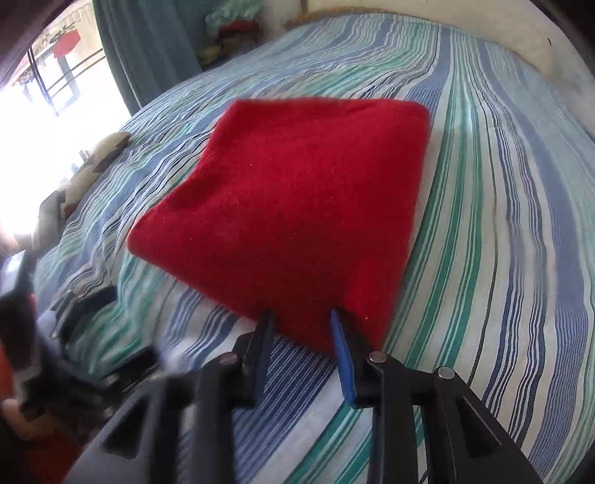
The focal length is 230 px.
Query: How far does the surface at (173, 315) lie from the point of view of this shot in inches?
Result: 5.3 inches
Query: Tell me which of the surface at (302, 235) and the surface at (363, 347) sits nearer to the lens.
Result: the surface at (363, 347)
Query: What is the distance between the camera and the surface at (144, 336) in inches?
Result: 5.1 inches
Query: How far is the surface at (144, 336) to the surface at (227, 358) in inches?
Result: 4.2 inches
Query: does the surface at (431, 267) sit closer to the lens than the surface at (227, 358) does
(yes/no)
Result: no
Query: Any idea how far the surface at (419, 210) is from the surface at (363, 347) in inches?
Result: 4.1 inches
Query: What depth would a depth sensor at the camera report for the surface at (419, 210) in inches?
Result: 5.5 inches
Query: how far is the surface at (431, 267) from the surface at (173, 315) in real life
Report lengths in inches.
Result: 6.5 inches
